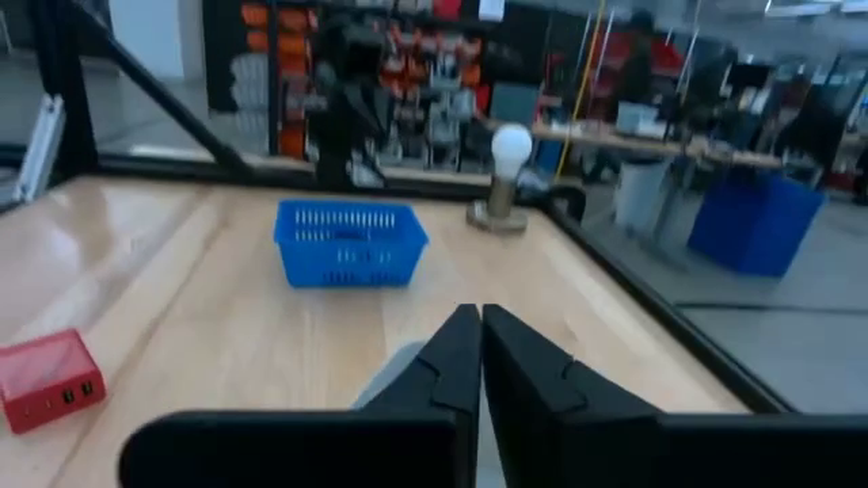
Verify: width of the blue tray at (350,244) > 20 centimeters? True or false?
=> false
Estimate how far from the lens the blue tray at (350,244) is.
=> roughly 43 centimeters
If I drew a straight line from the blue tray at (350,244) to the red charger block at (52,385), how long would it be?
=> roughly 24 centimeters
